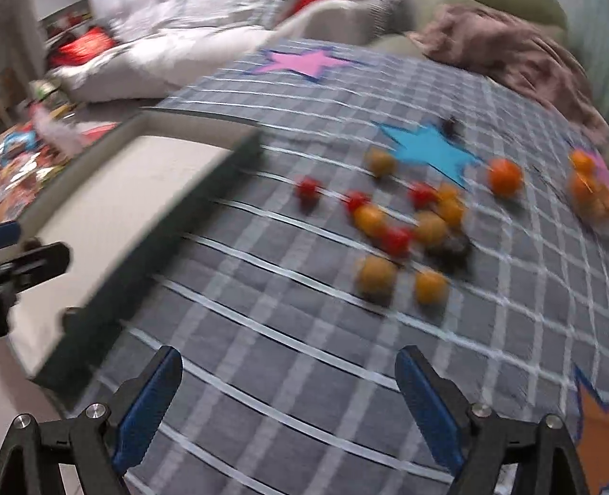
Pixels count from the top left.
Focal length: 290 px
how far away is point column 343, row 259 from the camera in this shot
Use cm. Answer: That's 20.2 centimeters.
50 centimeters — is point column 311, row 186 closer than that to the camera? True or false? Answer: True
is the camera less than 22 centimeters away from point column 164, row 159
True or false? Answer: False
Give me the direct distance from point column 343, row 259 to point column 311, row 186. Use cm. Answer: About 6.3 centimeters, straight-line.
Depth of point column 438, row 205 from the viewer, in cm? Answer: 22.4 centimeters.
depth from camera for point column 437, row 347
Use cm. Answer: It's 16.1 centimeters away.
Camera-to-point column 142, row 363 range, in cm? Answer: The camera is 15.7 centimeters from point column 142, row 363.
